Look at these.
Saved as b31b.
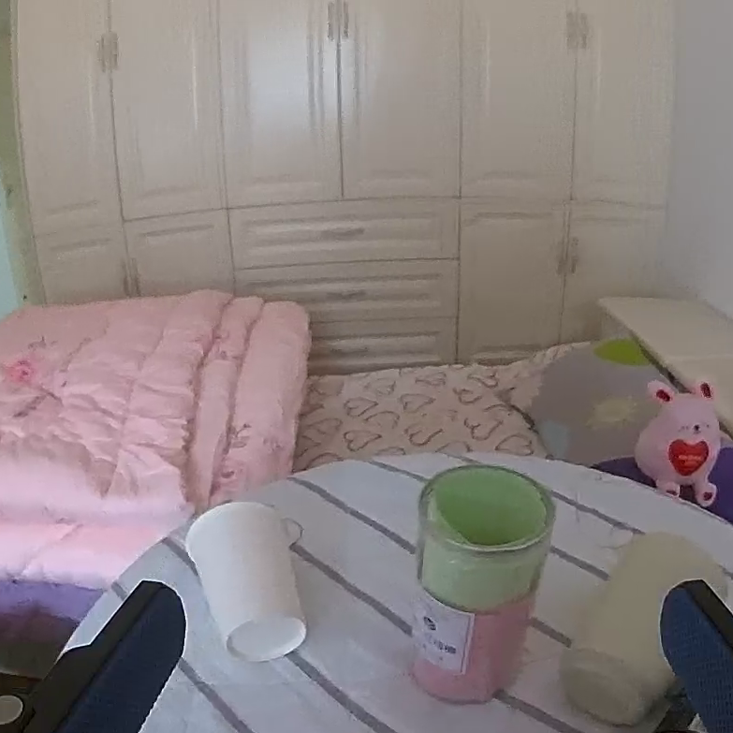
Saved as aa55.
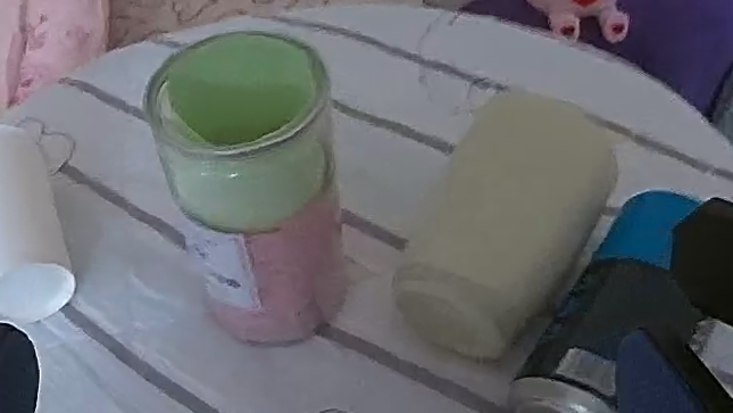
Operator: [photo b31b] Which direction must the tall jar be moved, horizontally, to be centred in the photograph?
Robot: left
